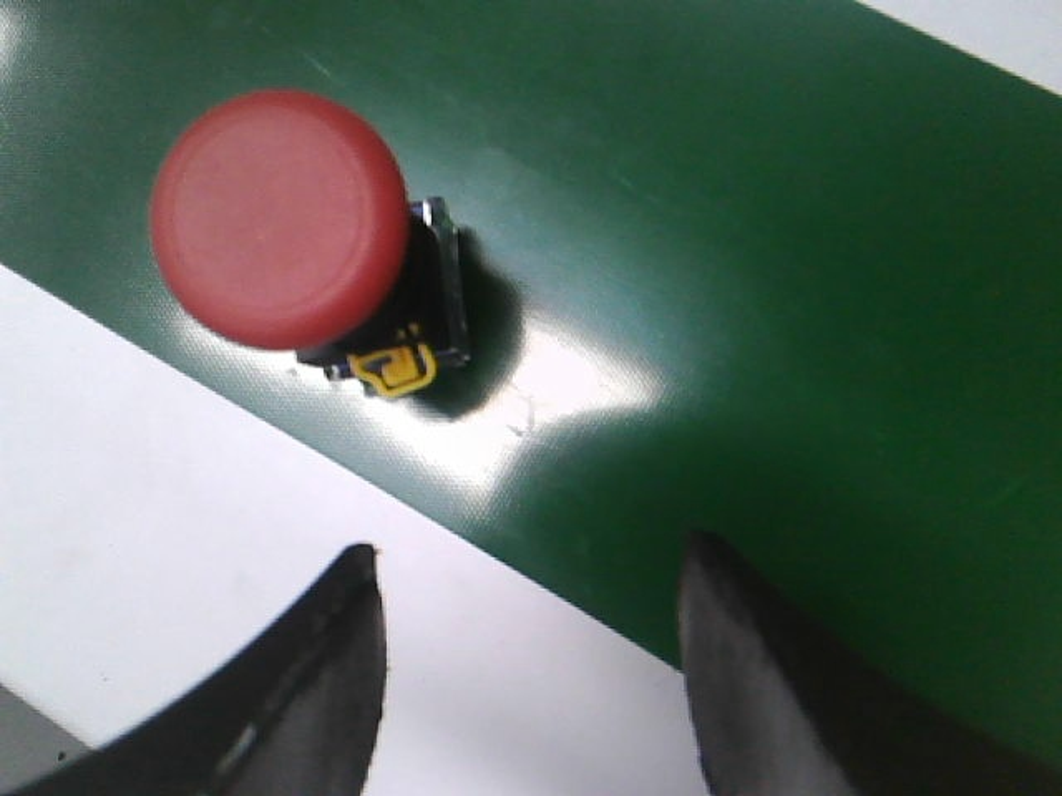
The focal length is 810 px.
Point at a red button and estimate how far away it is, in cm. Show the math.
Location: (277, 199)
Endpoints: (151, 220), (407, 220)
Size in pixels = 407 − 151 = 256 px
True size ≈ 3.3 cm
Distance from the camera = focal length × true size ÷ size in pixels = 810 × 3.3 ÷ 256 = 10.4 cm
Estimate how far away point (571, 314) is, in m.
0.186
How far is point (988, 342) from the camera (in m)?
0.176
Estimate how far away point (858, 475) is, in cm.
17.8
